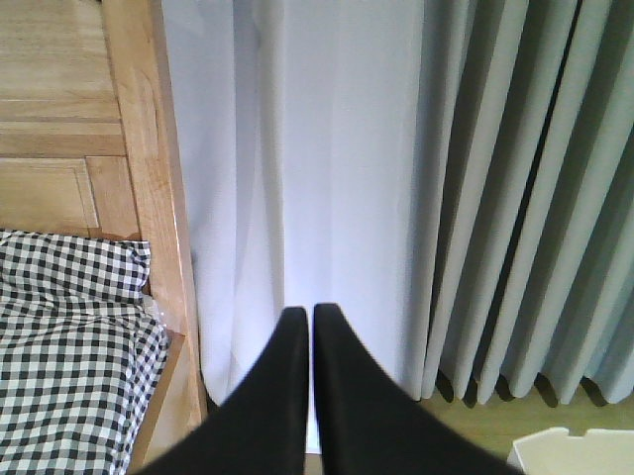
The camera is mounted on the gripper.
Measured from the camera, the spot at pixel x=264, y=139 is 83.4 cm away.
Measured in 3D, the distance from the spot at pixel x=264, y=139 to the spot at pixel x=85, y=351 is 42.1 cm.
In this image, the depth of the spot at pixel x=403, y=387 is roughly 123.4 cm.
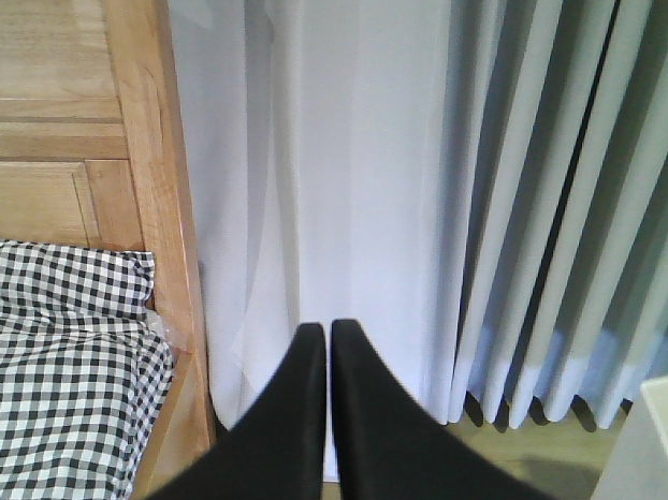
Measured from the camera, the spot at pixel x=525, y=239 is 105.0 cm away.
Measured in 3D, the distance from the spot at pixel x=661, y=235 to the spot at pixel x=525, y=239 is 26.2 cm.
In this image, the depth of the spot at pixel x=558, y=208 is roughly 101.3 cm.
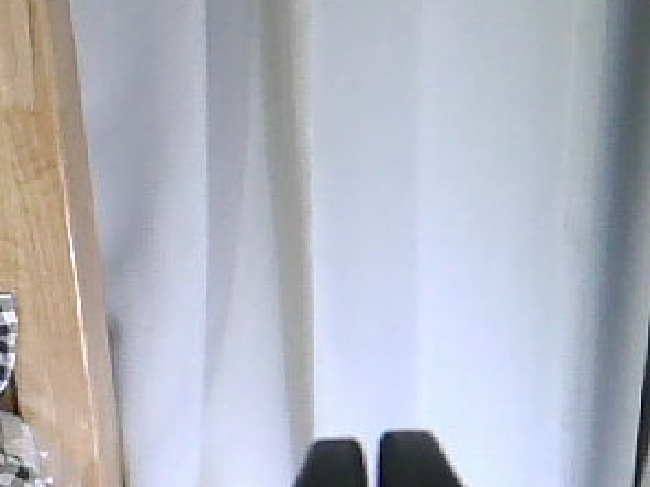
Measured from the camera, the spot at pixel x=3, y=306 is 82.0 cm away.
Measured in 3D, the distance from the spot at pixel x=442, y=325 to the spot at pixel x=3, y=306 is 35.6 cm.
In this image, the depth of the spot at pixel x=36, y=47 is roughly 73.1 cm.
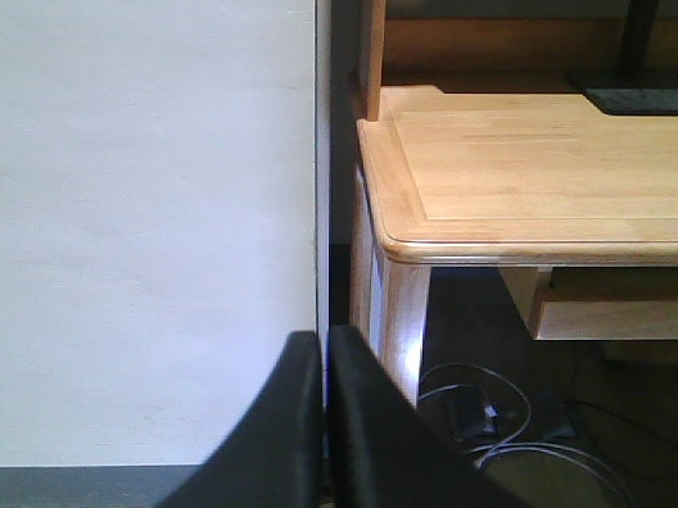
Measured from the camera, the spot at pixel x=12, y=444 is 104.9 cm away.
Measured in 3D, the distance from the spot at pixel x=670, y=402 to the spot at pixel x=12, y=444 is 130.9 cm.
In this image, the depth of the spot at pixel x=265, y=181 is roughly 82.4 cm.
